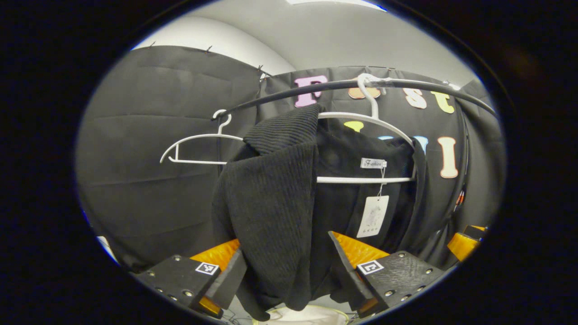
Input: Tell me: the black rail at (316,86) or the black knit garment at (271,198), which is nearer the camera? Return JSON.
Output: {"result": "black knit garment"}
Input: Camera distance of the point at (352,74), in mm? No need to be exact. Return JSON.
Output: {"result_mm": 881}
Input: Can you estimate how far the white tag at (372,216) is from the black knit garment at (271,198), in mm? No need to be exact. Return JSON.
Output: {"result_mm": 211}
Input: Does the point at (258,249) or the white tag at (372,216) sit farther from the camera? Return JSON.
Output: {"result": "white tag at (372,216)"}
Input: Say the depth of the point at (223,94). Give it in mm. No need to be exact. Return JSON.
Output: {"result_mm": 926}
